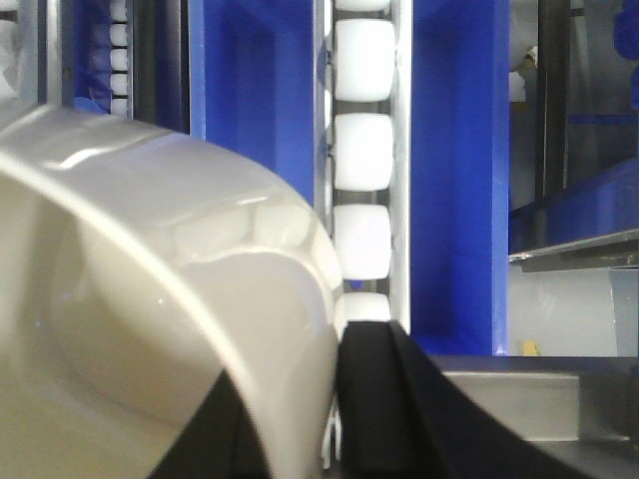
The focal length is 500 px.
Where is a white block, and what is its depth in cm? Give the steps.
Position in the image: (364, 140)
Endpoints: (364, 113), (364, 191)
Apparent size = 191 - 113 = 78 px
Actual size ~ 3.1 cm
Depth = focal length * actual size / apparent size = 500 * 3.1 / 78 = 19.9 cm
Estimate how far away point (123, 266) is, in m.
0.158
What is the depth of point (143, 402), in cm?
15.7
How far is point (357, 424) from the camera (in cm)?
8.0
